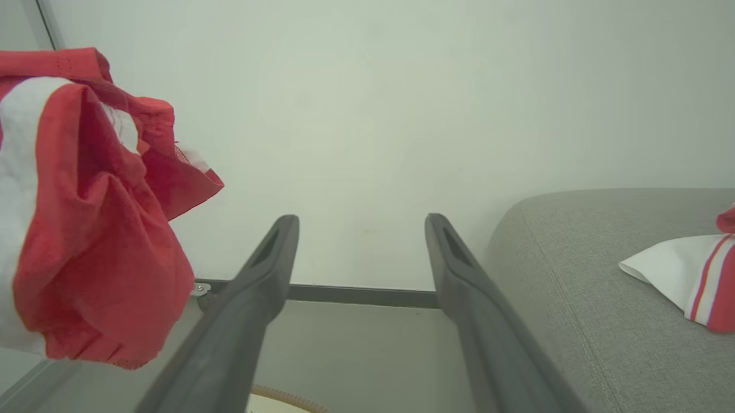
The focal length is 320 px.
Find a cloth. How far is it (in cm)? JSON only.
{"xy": [77, 175], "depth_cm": 16.0}
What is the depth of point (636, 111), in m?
0.501
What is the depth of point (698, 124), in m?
0.489
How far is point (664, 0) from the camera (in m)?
0.429
